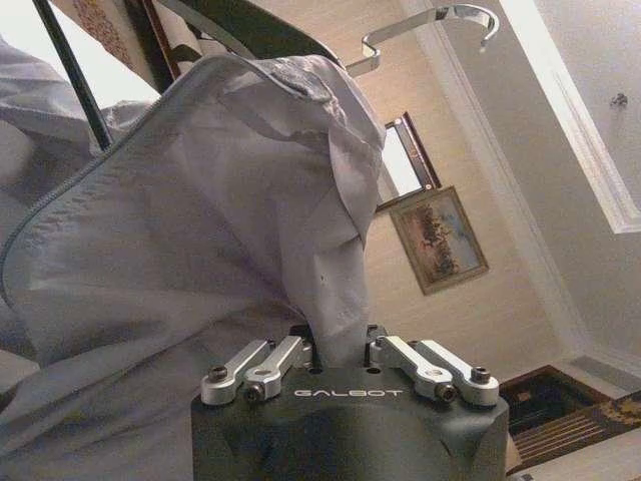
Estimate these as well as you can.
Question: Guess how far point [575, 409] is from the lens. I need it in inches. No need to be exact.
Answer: 115 in

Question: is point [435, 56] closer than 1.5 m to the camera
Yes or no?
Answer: no

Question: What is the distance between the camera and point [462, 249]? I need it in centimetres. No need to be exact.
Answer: 355 cm

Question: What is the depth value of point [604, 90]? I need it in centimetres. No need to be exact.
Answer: 226 cm

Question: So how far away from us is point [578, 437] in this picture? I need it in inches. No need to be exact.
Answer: 91 in

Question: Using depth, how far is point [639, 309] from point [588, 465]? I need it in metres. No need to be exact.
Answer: 1.14 m

